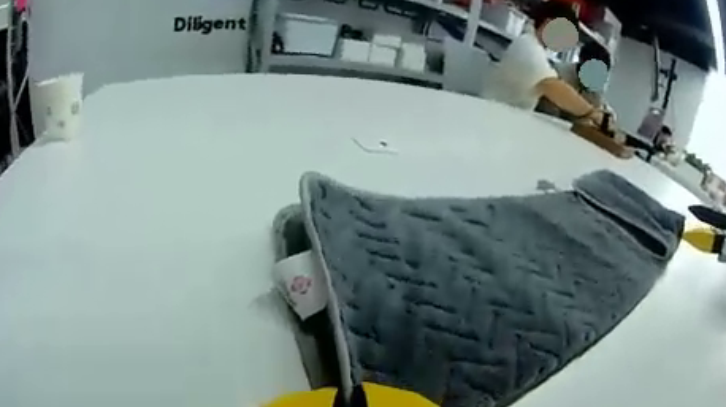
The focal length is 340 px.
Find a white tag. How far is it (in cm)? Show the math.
Position in the image: (297, 274)
Endpoints: (282, 294), (323, 277)
Span in the image = √((323 - 282)² + (294 - 277)²) = 44 px
Actual span ≈ 2.2 cm
Depth = focal length · actual span / span in the image = 340 · 2.2 / 44 = 17.0 cm
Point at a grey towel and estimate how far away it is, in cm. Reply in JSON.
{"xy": [466, 301], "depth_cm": 16.7}
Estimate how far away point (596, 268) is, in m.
0.224
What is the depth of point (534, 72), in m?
1.164
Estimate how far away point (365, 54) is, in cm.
221.8
